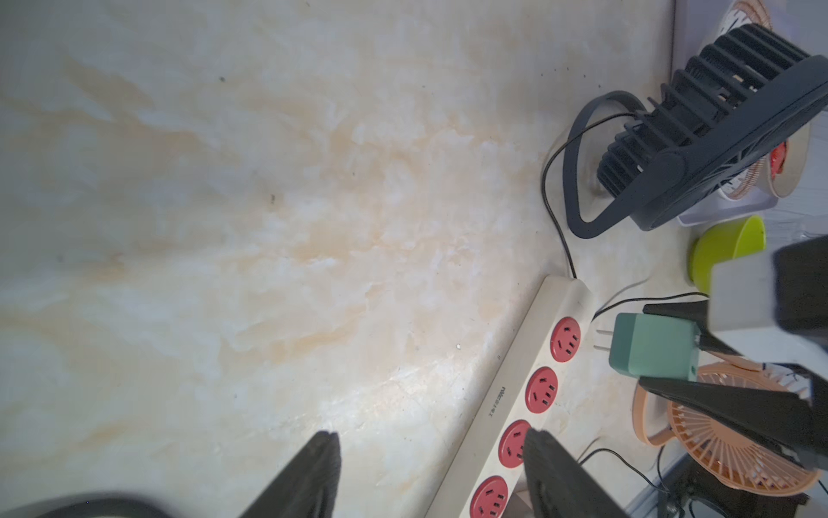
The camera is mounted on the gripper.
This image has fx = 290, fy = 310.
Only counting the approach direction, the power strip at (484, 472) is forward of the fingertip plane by 7 centimeters.
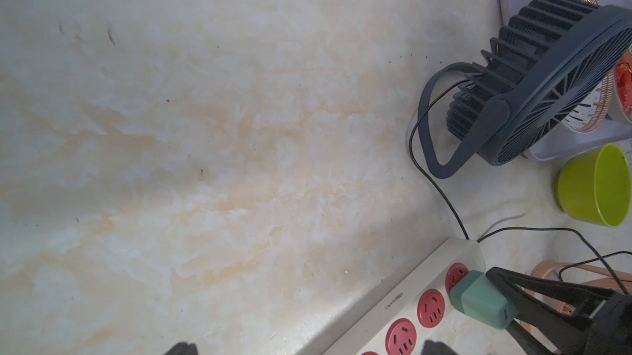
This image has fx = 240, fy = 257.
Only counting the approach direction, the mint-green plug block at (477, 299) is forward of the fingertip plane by 10 centimeters.
